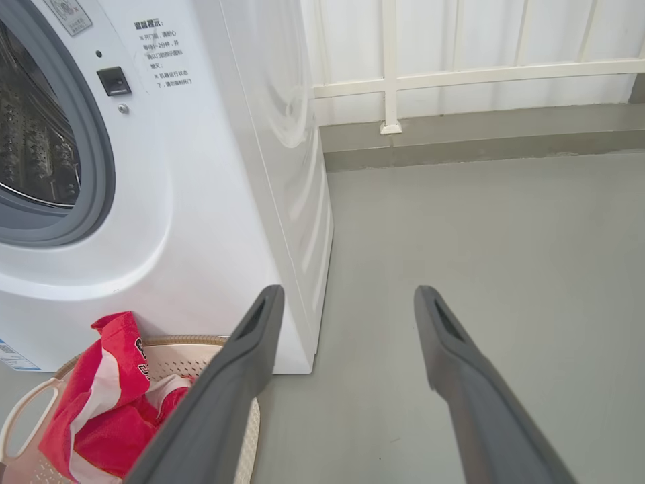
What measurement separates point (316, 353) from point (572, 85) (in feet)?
4.167

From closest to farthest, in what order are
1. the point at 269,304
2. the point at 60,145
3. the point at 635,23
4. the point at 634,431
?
1. the point at 269,304
2. the point at 634,431
3. the point at 60,145
4. the point at 635,23

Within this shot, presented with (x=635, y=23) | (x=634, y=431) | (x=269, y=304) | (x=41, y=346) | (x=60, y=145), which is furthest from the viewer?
(x=635, y=23)

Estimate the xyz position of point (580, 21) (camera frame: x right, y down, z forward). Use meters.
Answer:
(0.778, -0.667, 0.925)

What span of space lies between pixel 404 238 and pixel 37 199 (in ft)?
2.250

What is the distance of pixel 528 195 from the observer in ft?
2.782

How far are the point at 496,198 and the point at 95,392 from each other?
91.1 centimetres

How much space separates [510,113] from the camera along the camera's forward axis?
3.716ft

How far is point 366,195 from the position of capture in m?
0.965

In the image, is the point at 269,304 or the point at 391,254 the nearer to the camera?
the point at 269,304

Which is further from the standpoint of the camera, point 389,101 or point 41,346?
point 389,101

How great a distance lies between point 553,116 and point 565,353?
0.918m

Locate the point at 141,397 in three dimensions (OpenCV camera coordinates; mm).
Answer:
(-256, 221, 474)

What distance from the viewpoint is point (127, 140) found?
1.047 feet

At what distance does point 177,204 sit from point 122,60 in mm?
132

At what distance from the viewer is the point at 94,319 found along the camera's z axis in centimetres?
47.8

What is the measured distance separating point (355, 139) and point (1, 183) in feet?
2.923

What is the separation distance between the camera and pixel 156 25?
24.1cm

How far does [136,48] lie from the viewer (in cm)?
25.1

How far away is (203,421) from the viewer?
60 mm

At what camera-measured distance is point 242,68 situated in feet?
1.011

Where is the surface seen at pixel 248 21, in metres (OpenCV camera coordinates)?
(-0.073, -0.220, 0.327)

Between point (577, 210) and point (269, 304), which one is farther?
point (577, 210)
